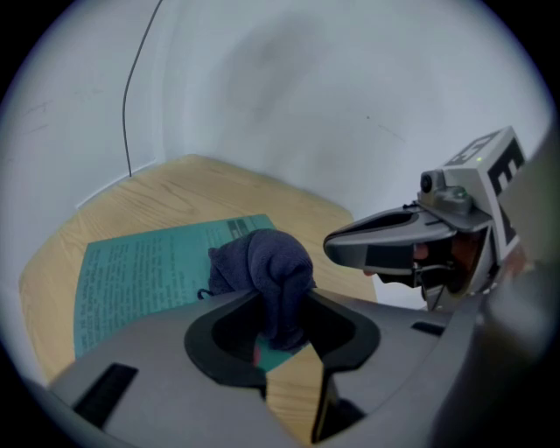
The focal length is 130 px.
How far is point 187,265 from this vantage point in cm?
11.3

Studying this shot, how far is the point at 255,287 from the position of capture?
9.3 centimetres

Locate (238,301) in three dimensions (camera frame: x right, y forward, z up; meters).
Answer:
(-0.024, 0.070, -0.046)

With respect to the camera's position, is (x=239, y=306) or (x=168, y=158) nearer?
(x=239, y=306)

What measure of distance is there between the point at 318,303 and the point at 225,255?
0.083 meters

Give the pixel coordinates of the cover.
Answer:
(141, 271)

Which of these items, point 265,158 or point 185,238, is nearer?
point 185,238

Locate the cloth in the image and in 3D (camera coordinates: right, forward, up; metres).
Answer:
[262, 268], at (-0.013, 0.092, -0.032)

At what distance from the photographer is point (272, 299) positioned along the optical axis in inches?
3.41

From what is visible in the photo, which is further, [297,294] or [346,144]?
[346,144]

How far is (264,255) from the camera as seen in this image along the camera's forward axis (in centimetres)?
9.6

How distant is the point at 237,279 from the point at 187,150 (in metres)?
0.571

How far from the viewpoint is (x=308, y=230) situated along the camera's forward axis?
0.882 ft

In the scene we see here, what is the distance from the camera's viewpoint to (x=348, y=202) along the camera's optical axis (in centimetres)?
41.1

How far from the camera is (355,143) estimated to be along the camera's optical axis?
0.301m

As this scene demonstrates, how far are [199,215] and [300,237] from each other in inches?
7.37

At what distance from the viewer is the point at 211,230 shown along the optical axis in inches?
5.99

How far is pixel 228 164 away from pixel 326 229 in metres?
0.362

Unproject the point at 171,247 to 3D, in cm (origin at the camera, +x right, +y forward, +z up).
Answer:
(-11.6, 11.9, -2.5)
